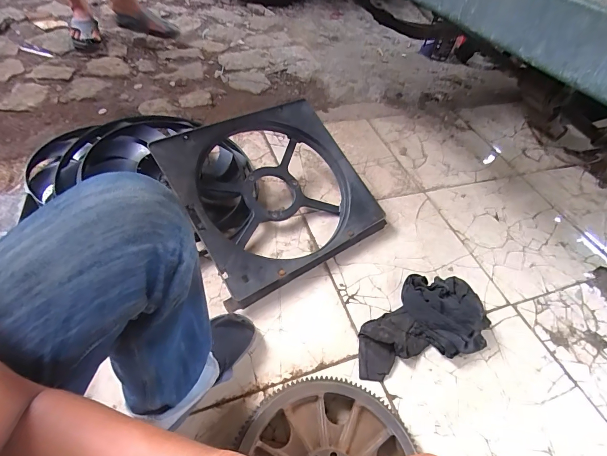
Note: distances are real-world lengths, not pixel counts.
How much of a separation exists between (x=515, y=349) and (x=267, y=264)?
58.2 cm

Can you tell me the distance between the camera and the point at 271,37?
5.263 ft

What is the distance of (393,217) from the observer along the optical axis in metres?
0.98

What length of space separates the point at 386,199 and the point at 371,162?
0.534 ft

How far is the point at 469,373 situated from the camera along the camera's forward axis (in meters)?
0.73

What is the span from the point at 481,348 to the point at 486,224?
15.90 inches

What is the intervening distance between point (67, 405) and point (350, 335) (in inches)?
22.54

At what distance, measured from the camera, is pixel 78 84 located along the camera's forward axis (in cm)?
115.6

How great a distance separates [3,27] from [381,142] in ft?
4.89

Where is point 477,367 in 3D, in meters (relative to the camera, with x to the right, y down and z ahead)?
(0.371, 0.296, 0.737)

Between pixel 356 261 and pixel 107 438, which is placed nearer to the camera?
pixel 107 438

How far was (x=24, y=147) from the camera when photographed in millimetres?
969

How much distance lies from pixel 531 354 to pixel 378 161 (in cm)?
67.3

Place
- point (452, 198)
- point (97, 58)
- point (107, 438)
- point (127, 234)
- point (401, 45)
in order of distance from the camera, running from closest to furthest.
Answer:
1. point (107, 438)
2. point (127, 234)
3. point (452, 198)
4. point (97, 58)
5. point (401, 45)

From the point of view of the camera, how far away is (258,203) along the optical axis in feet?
2.91

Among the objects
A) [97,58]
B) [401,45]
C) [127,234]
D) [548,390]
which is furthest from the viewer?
[401,45]

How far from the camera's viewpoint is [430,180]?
3.700 ft

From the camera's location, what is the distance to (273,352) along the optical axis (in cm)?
70.5

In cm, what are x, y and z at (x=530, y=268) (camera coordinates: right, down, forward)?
(60.9, 10.9, 93.1)

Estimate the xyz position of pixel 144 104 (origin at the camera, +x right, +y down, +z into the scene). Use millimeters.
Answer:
(-517, -400, 1125)

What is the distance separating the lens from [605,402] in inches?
27.89

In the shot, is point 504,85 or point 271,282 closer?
point 271,282
